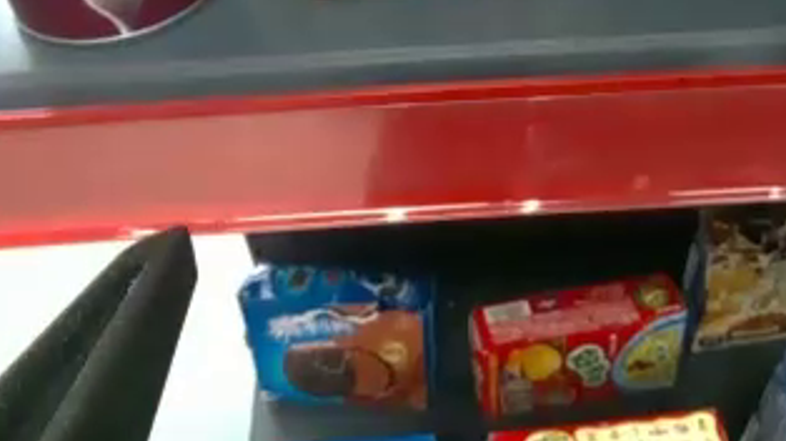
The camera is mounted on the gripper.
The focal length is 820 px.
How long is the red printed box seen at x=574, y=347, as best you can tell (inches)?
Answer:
about 6.0 in
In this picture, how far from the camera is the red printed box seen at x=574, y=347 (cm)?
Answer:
about 58.2 cm
